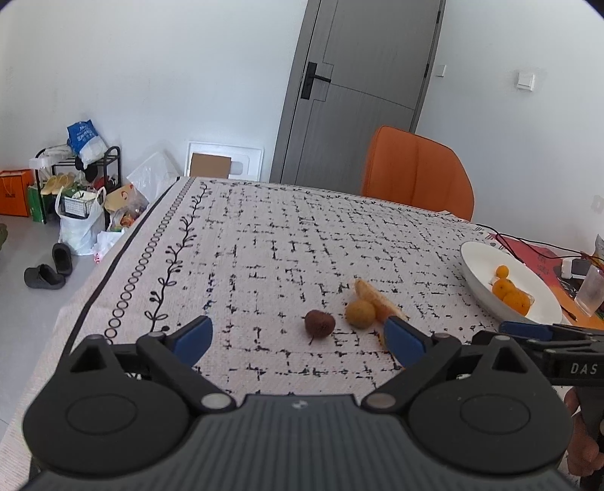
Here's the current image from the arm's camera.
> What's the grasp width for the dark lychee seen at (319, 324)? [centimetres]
2.6 cm
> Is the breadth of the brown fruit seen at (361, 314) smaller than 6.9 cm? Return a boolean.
true
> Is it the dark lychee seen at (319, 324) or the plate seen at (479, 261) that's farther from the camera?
the plate
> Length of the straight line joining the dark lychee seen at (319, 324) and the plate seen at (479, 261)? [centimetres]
32.6 cm
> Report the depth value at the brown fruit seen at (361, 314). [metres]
0.241 m
